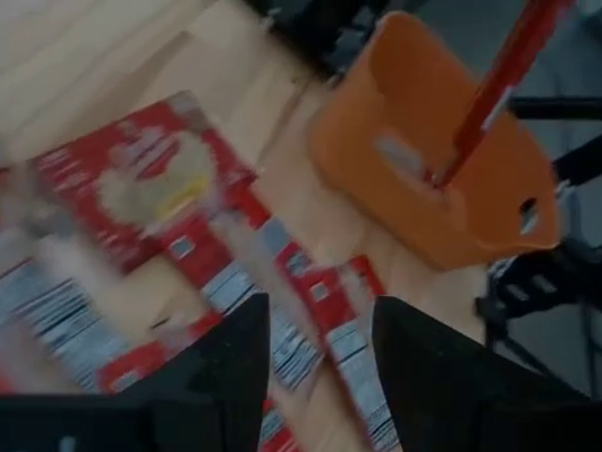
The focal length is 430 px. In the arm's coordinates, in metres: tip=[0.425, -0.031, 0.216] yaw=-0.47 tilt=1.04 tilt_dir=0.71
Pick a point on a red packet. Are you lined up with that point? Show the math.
Red packet: pixel (156, 163)
Spot straight below the gripper: (120, 429)
Gap right in the image: about -0.015 m (measured in the arm's xy plane; from this camera angle, the point appears right of the landing spot)
Gap up in the image: about 0.198 m
Image right, in the arm's axes = (cos(yaw), sin(yaw)) = (cos(-0.47), sin(-0.47)) = (0.892, -0.453)
Image up, in the arm's axes = (-sin(yaw), cos(yaw)) = (0.453, 0.892)
Move = gap right * image right + gap up * image up = -0.015 * (0.892, -0.453) + 0.198 * (0.453, 0.892) = (0.076, 0.183) m
Target = tip + move = (0.425, -0.031) + (0.076, 0.183) = (0.501, 0.152) m
Distance to move = sqrt(0.076^2 + 0.183^2) = 0.198 m
Lined up (within 0.02 m)? 0.198 >= 0.02, so no
